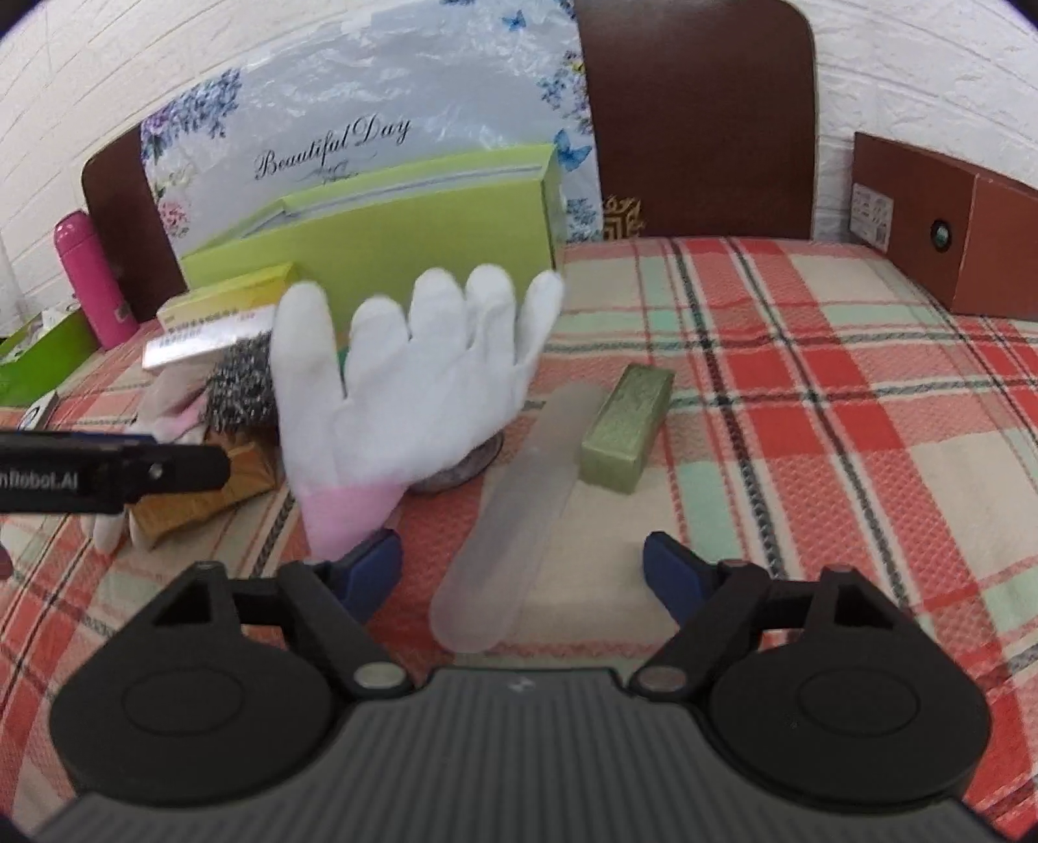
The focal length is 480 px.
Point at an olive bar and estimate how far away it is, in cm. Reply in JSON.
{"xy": [627, 422], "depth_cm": 19.3}
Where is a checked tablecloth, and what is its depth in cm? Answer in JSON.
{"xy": [811, 422], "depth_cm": 20.4}
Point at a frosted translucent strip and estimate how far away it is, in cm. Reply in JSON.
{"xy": [513, 519], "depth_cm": 18.8}
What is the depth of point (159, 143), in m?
0.361
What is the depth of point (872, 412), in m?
0.201
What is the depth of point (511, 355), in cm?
19.3
